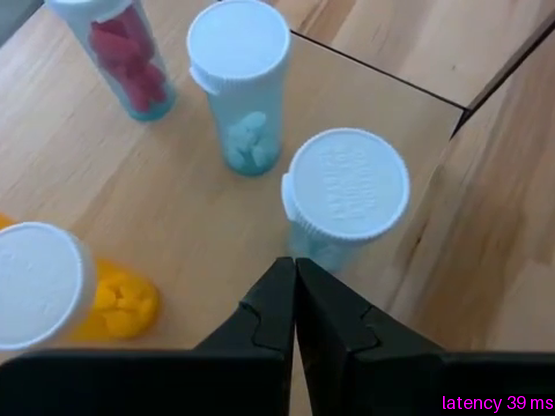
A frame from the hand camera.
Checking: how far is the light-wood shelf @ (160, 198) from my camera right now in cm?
From where the picture was taken, the light-wood shelf @ (160, 198) is about 14.1 centimeters away.

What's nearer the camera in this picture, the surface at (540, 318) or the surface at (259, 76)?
Of the surface at (540, 318) and the surface at (259, 76), nearest the camera position is the surface at (259, 76).

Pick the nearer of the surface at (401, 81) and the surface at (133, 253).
Checking the surface at (401, 81) against the surface at (133, 253), the one with less depth is the surface at (133, 253).

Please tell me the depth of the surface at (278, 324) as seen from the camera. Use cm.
The camera is separated from the surface at (278, 324) by 6.7 centimeters.

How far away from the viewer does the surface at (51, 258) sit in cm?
The camera depth at the surface at (51, 258) is 7.4 centimeters.

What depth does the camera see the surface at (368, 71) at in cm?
The distance between the lens and the surface at (368, 71) is 15.9 centimeters.

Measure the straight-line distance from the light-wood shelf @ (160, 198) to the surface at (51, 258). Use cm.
The vector from the light-wood shelf @ (160, 198) to the surface at (51, 258) has a length of 6.8 centimeters.

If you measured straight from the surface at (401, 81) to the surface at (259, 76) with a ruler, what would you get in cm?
The surface at (259, 76) lies at a distance from the surface at (401, 81) of about 9.0 centimeters.

